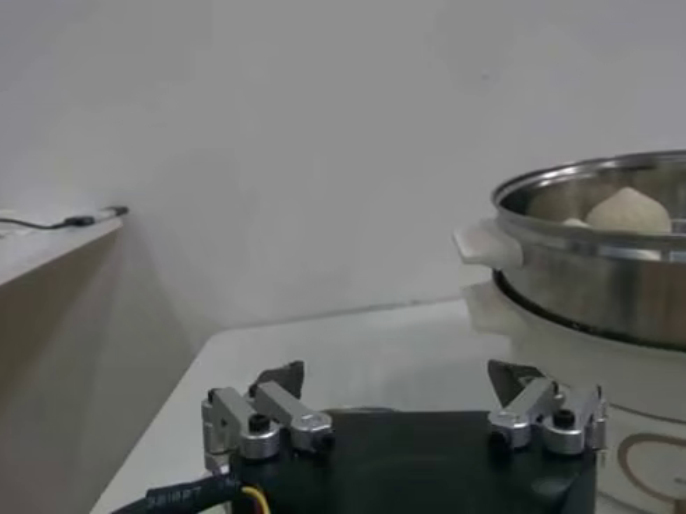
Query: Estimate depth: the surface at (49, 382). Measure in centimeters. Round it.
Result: 81 centimeters
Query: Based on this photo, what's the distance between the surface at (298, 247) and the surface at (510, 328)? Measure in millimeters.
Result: 412 millimeters
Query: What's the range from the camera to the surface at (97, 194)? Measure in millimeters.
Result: 712 millimeters
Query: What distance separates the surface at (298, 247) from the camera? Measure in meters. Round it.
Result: 0.71 meters
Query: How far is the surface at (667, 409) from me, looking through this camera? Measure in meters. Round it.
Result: 0.28 meters
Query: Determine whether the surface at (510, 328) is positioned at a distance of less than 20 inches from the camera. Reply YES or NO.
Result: YES
